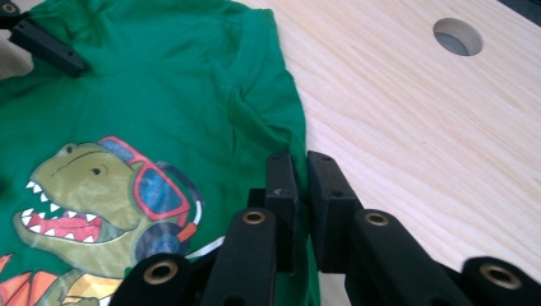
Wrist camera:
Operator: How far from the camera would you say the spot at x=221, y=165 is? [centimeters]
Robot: 18.9
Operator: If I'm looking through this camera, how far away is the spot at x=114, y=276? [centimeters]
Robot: 15.6
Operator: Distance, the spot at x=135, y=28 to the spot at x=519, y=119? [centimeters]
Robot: 33.1
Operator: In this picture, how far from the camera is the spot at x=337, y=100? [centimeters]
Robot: 22.3
